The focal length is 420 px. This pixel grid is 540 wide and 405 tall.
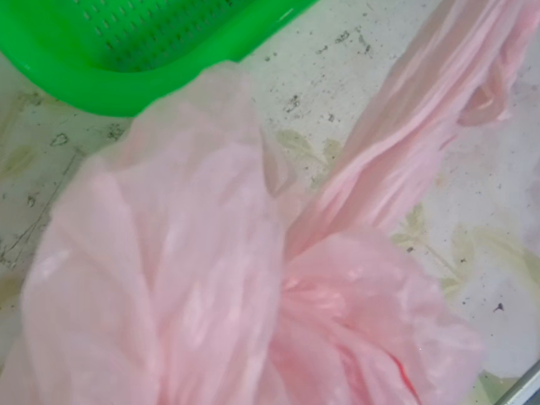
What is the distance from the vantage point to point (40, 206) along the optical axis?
249 mm

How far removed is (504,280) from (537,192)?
0.203 ft

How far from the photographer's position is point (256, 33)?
0.626 feet

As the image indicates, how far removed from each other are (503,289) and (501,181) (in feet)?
0.230

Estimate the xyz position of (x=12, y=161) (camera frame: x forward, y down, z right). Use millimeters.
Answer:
(247, -25, -165)

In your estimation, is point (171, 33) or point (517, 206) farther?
point (517, 206)

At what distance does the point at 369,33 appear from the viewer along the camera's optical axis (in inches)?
12.25

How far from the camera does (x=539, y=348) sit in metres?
0.321

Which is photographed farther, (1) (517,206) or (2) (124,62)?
(1) (517,206)

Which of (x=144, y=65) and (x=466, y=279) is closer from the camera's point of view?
(x=144, y=65)

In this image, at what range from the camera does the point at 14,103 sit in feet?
0.823

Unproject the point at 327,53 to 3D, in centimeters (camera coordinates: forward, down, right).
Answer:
(30.3, -9.3, 3.6)

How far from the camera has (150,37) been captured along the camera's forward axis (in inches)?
10.70

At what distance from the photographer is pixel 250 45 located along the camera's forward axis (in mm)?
191

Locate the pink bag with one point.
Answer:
(195, 326)

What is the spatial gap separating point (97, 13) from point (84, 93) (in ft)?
0.396

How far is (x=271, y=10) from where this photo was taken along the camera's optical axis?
19.3 centimetres

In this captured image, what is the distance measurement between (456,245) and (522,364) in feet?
0.298
